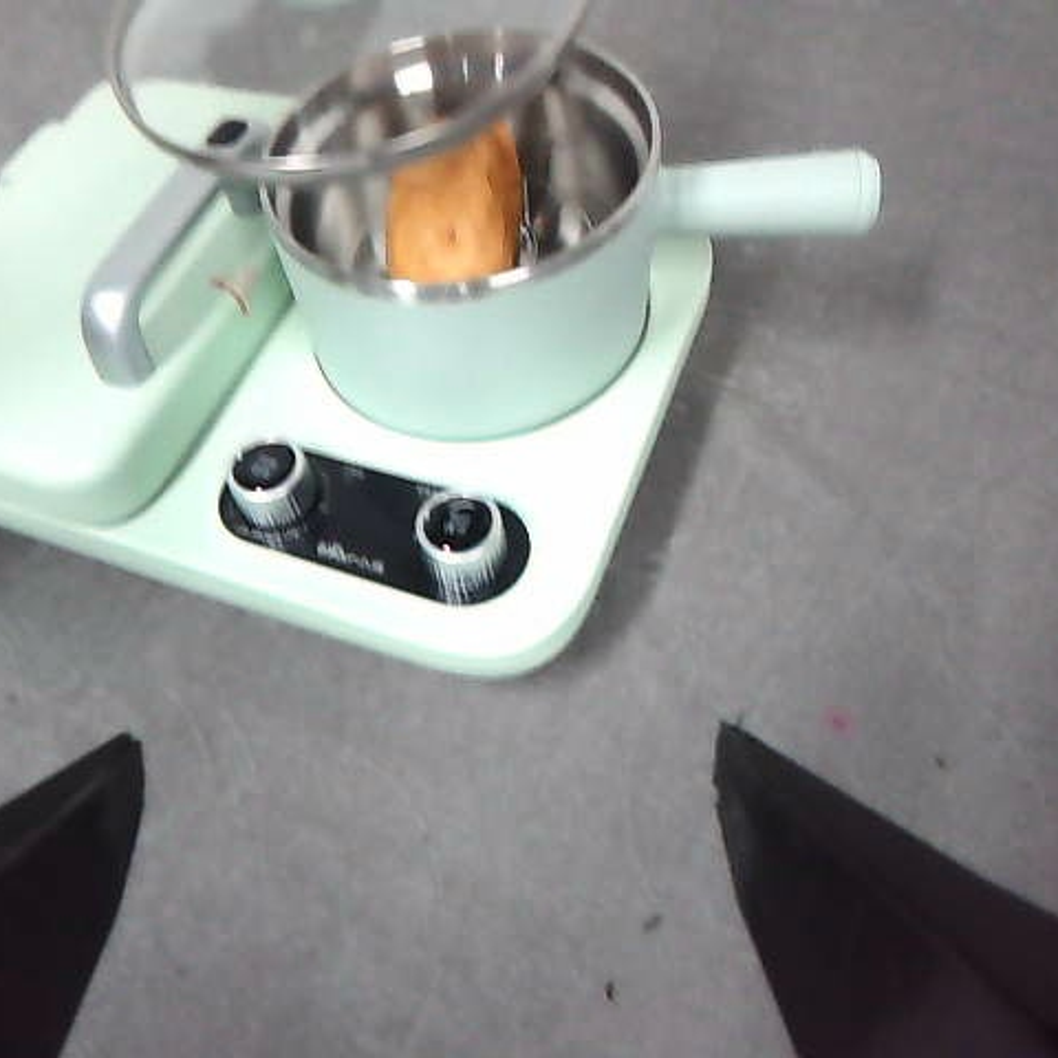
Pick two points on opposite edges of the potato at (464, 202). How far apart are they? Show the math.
Physical span ≈ 5.4 cm
Opposite edges: (389, 202), (521, 202)
Apparent span = 521 − 389 = 132 px
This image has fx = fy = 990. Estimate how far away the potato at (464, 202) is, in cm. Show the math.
Distance = focal length × physical span / apparent span = 990 × 5.4 / 132 = 40.5 cm
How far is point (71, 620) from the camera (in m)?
0.47
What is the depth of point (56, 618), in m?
0.47
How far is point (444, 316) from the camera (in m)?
0.36
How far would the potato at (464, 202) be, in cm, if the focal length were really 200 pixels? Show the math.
Distance = focal length × physical span / apparent span = 200 × 5.4 / 132 = 8.2 cm
